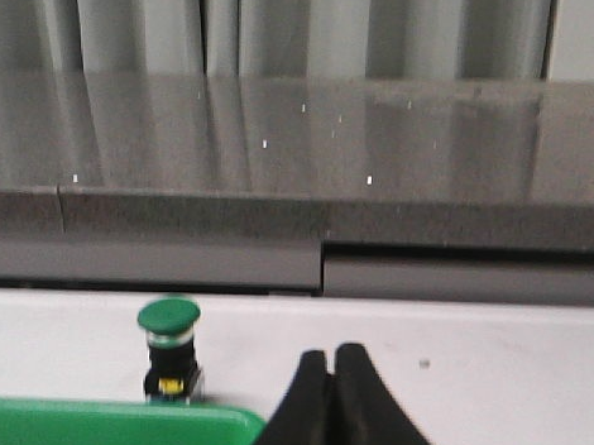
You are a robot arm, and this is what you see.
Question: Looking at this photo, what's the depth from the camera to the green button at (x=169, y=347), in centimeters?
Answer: Approximately 38.4cm.

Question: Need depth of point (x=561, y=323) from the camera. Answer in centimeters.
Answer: It's about 51.8cm away.

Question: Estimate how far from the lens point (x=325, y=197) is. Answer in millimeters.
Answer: That's 520mm.

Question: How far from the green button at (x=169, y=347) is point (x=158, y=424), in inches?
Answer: Best guess: 1.8in.

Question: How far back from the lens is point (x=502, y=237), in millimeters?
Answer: It's about 512mm away.

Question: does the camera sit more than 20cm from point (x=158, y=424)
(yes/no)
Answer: yes

